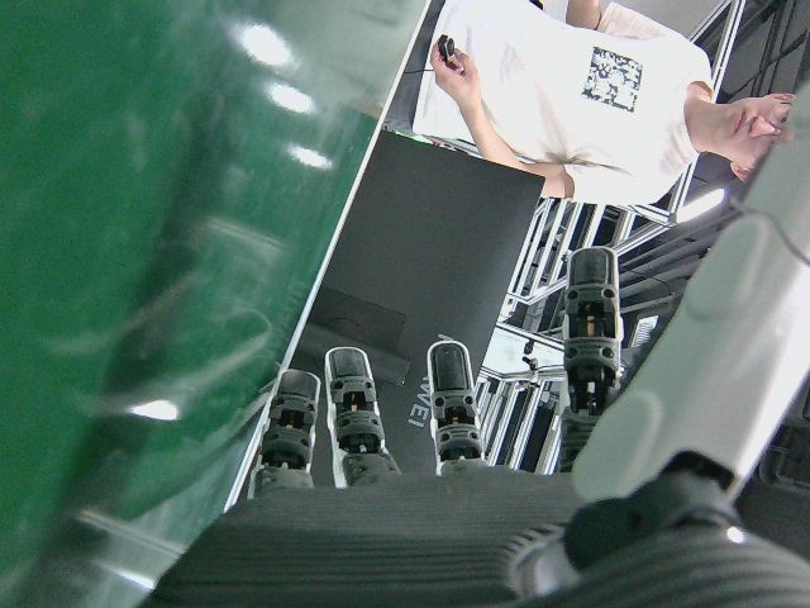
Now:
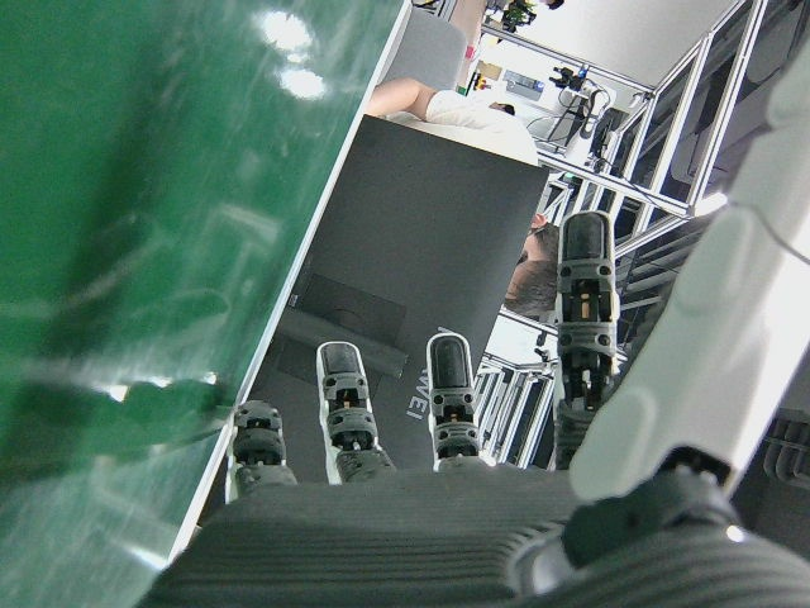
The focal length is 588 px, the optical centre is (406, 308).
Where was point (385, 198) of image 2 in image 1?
[384, 208]
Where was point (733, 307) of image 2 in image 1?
moved
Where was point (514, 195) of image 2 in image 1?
[511, 204]
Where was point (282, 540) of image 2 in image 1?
on the gripper
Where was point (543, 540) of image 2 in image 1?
on the gripper
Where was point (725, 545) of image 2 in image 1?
on the gripper
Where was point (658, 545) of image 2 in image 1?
on the gripper
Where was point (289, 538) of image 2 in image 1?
on the gripper
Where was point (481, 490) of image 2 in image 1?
on the gripper
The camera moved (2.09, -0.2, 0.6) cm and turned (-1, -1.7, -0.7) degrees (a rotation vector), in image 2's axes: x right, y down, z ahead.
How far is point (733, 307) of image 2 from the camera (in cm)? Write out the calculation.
Same point in image 1: it moved, so can't triangulate
Depth by eye ≈ 6.8 cm
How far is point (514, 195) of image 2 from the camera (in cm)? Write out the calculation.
Same point in image 1: (511, 204)
Lens distortion: small
Without the rotation = (511, 204) rotated by (1, 1.7, 0.7) degrees = (531, 194)
Shift in x = 531 - 514 = 17 px
Pixels from centre = 531 - 406 = 125 px
Depth = (focal length * move right - pixels from centre * move ahead) / shift = (588 * 2.09 - 125 * 0.6) / 17 = (1228.92 - 75) / 17 = 1153.92 / 17 = 67.9 cm
